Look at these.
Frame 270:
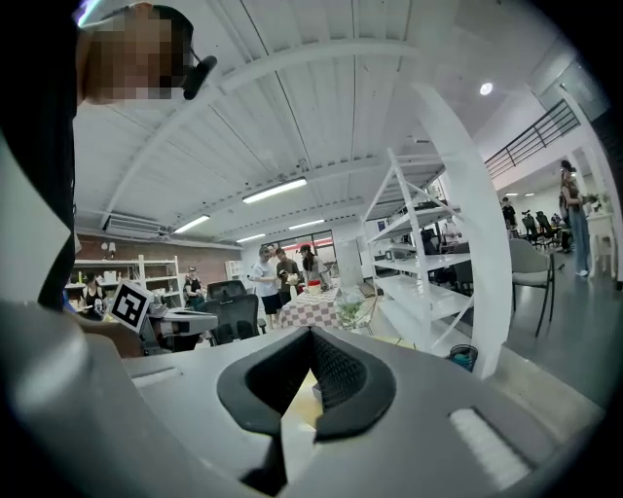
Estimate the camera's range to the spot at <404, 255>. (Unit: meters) 1.79 metres.
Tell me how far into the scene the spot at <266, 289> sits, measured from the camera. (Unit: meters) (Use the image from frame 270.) 2.51 metres.
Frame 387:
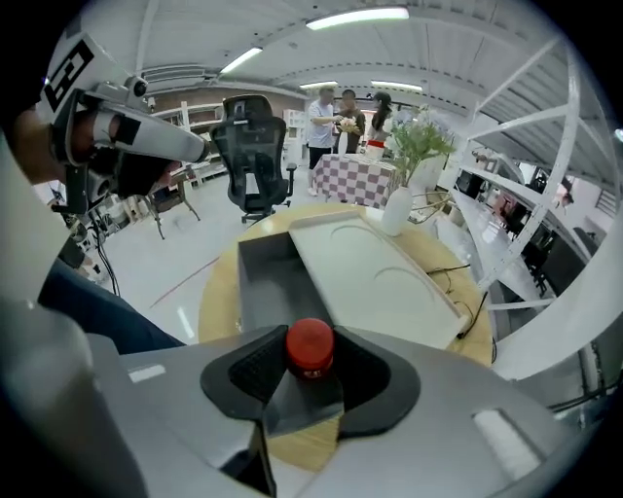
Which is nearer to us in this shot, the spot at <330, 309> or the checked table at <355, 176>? The spot at <330, 309>.
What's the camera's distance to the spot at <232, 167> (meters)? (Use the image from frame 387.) 0.94 metres.
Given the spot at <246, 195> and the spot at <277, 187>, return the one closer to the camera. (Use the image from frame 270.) The spot at <277, 187>.
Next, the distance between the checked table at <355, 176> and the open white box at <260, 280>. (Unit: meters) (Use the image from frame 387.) 1.17 metres.
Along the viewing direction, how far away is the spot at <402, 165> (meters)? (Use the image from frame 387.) 0.28 metres.
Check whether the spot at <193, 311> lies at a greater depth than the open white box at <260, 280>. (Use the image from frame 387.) Yep.
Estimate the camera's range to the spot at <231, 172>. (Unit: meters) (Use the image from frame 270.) 2.07 metres.
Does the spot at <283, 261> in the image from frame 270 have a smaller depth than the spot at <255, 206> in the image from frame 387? Nope.
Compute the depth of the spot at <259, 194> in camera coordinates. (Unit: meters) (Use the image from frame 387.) 1.04 metres.
